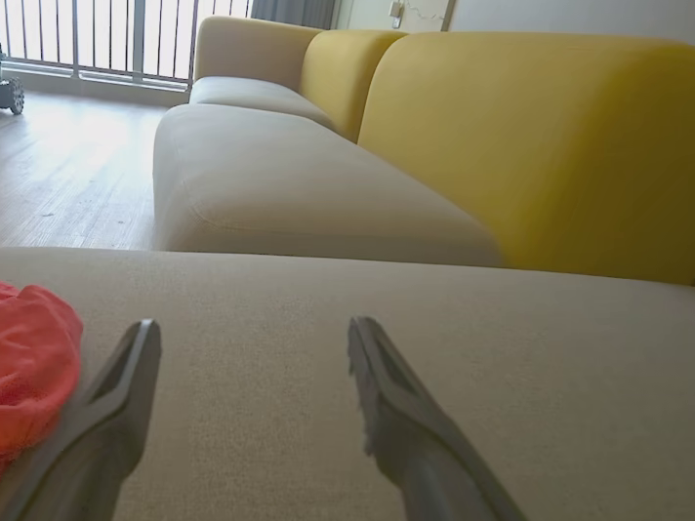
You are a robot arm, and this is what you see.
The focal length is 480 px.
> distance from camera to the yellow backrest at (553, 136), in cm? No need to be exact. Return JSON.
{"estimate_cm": 88}
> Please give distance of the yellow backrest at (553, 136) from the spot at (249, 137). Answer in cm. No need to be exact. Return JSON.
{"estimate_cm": 66}
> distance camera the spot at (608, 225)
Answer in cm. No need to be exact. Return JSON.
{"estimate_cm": 85}
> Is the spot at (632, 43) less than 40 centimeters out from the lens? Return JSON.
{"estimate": false}
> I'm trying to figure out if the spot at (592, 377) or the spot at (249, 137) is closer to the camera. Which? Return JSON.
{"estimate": "spot at (592, 377)"}
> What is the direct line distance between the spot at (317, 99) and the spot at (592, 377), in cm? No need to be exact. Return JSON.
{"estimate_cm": 222}
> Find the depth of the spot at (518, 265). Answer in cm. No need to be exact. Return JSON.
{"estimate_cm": 92}
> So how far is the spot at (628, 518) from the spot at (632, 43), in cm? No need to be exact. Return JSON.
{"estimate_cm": 78}
